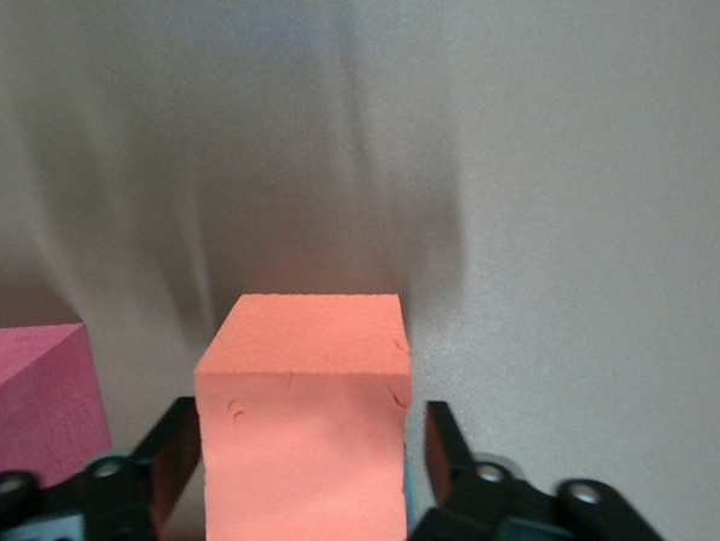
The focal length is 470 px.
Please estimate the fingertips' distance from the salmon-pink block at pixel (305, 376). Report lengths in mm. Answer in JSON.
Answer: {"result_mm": 57}
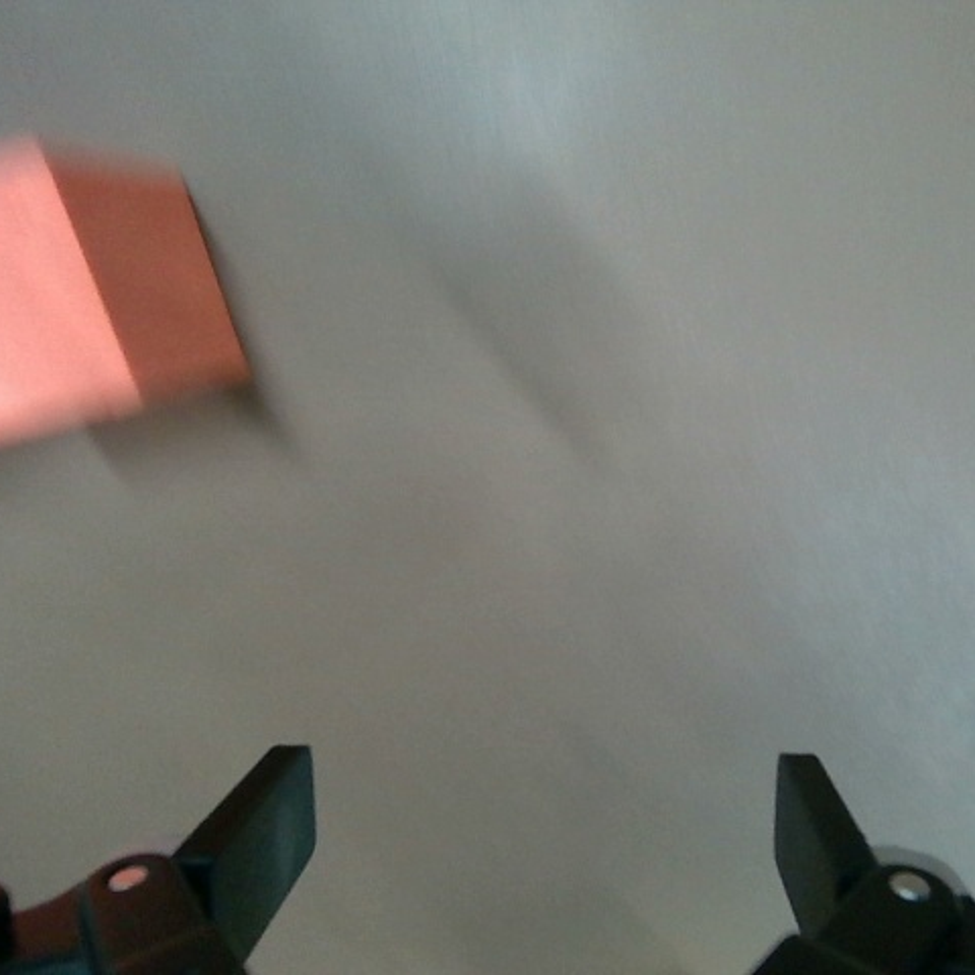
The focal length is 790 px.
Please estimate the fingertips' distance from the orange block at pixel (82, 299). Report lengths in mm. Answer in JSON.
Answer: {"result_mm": 161}
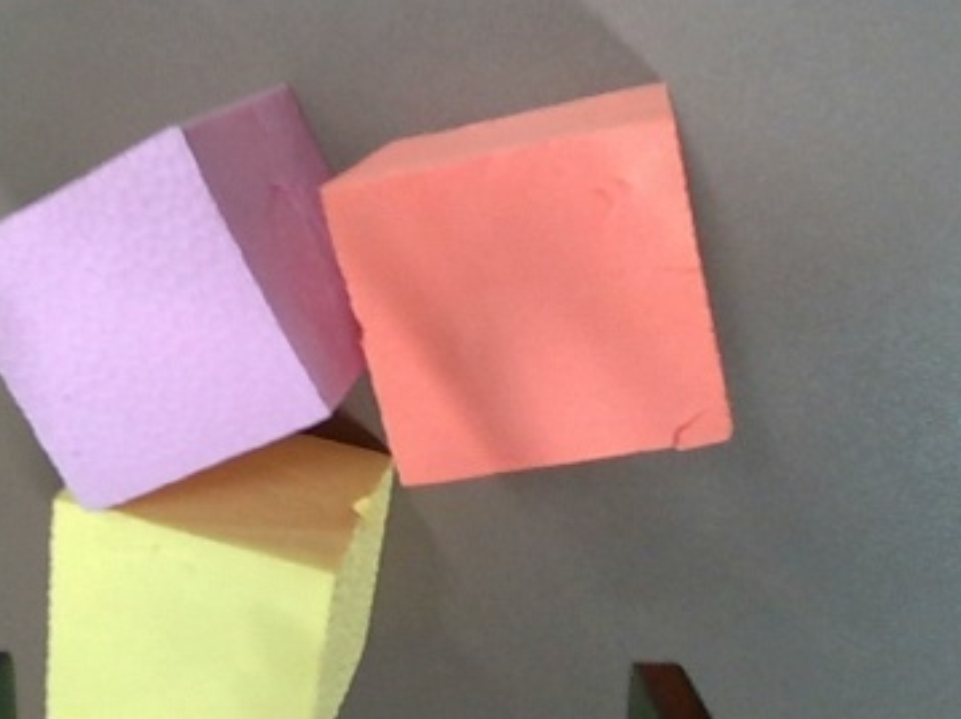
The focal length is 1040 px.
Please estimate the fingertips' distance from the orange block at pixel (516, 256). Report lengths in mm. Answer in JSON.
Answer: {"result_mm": 83}
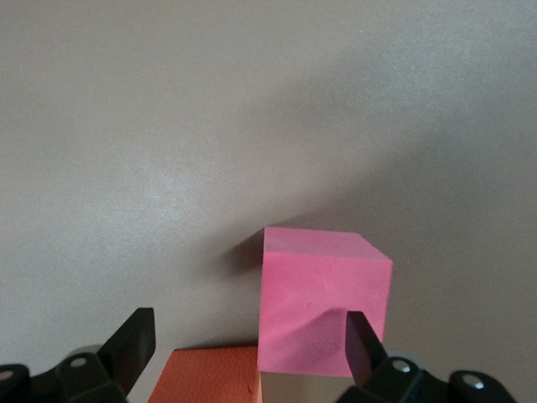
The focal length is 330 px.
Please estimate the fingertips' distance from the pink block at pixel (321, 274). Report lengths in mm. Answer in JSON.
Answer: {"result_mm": 47}
